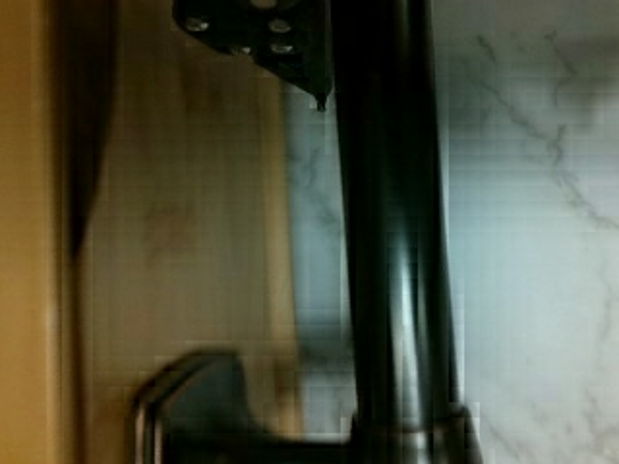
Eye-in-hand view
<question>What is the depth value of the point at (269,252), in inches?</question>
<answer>Roughly 7.6 in.</answer>
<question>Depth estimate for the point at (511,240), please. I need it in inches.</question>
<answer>Looks like 7.8 in.</answer>
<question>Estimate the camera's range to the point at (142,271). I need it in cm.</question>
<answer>The camera is 12.0 cm from the point at (142,271).</answer>
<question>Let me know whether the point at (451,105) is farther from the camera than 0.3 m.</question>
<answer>no</answer>
